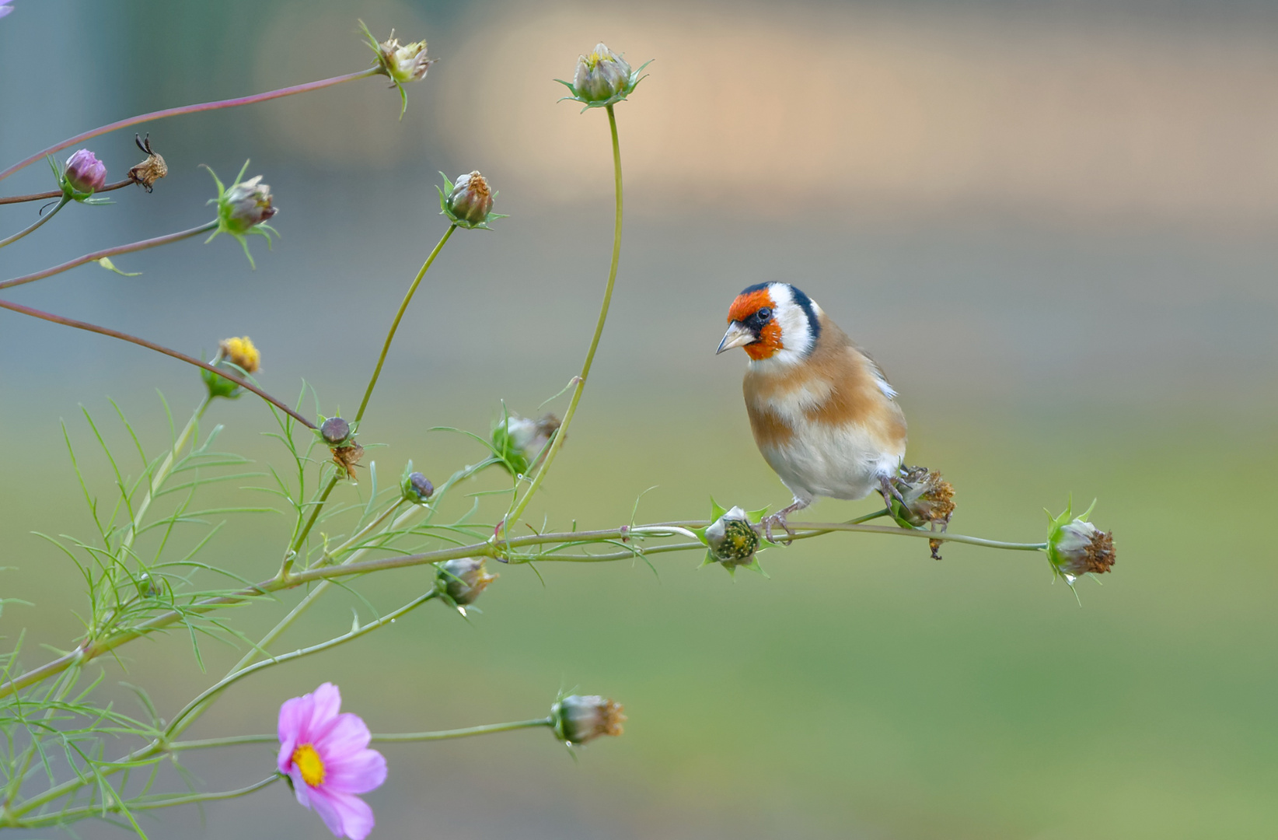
[INFO] the dried seed head near (1079,546) depth estimate: 542 millimetres.
